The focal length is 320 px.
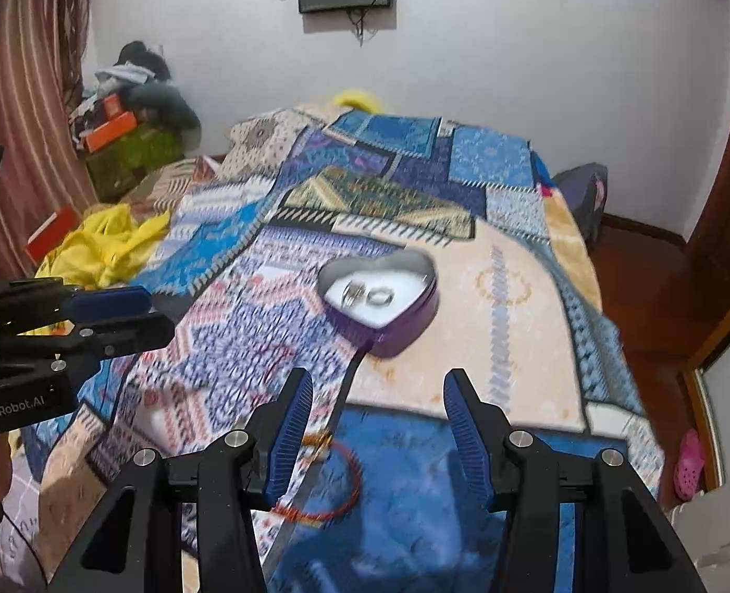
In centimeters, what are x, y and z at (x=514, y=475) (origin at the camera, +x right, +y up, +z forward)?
(3.6, -4.4, 6.3)

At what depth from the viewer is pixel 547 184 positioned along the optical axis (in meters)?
0.596

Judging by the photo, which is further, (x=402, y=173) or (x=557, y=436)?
(x=402, y=173)

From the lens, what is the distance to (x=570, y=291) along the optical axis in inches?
11.28

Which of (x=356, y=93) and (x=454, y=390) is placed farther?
(x=356, y=93)

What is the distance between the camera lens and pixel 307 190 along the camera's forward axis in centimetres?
39.9

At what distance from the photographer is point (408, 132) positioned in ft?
2.481

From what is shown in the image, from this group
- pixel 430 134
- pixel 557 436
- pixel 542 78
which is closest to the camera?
pixel 557 436

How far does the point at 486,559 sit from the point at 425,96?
1.514 meters

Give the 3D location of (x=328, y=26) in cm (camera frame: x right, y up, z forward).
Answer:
(-17.2, 117.8, 103.4)

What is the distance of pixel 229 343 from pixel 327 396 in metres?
0.102

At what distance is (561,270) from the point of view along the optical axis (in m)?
0.440

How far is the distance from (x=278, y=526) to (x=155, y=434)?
0.106 m

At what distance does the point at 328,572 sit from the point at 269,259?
297 millimetres

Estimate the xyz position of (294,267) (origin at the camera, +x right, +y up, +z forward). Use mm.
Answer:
(-73, 30, 327)

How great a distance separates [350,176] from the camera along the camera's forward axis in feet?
1.386

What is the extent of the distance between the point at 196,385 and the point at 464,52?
1.465 metres

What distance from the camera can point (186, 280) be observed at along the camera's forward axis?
0.290m

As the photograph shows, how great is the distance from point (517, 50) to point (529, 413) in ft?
4.772

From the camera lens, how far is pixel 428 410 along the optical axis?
0.629 feet

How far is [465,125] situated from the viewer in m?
0.722

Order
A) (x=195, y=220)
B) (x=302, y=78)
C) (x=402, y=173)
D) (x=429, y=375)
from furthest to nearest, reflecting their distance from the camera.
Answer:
(x=302, y=78) → (x=402, y=173) → (x=195, y=220) → (x=429, y=375)
